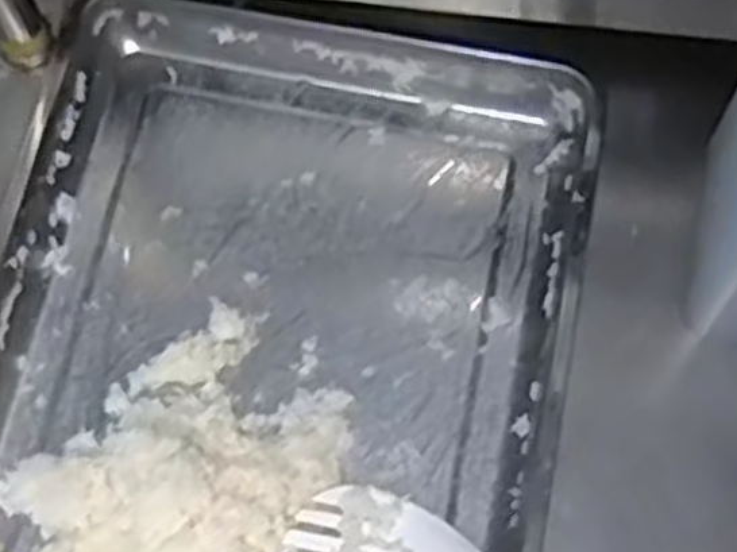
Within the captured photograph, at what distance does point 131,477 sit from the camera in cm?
64.2

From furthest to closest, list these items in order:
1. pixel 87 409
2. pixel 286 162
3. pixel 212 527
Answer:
pixel 286 162 > pixel 87 409 > pixel 212 527

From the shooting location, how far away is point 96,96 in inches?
31.50

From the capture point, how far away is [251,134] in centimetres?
80.6

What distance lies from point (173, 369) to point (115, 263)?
0.097 metres

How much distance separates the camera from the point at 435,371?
0.723 m

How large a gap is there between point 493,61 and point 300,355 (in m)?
0.258

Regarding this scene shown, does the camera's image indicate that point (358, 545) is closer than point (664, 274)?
Yes

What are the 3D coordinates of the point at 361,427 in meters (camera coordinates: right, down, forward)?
(-0.005, 0.103, 0.703)

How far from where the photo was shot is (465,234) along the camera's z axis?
76.7 centimetres

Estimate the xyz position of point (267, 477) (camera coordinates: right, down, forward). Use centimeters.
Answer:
(-6.3, 12.7, 65.5)

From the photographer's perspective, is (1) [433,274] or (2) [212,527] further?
(1) [433,274]

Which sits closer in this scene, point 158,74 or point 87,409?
point 87,409

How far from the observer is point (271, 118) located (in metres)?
0.809

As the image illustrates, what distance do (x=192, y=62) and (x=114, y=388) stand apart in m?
0.257

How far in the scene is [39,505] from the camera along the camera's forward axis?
2.175 ft

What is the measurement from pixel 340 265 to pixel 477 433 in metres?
0.156

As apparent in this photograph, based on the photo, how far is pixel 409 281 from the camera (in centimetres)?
75.5

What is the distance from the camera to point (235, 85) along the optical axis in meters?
0.815

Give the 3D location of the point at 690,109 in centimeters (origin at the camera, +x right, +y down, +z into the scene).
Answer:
(24.7, -12.5, 82.4)

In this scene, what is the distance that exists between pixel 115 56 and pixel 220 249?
0.171 meters

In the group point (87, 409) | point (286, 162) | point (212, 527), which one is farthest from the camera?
point (286, 162)

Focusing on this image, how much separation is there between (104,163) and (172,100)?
0.070 metres
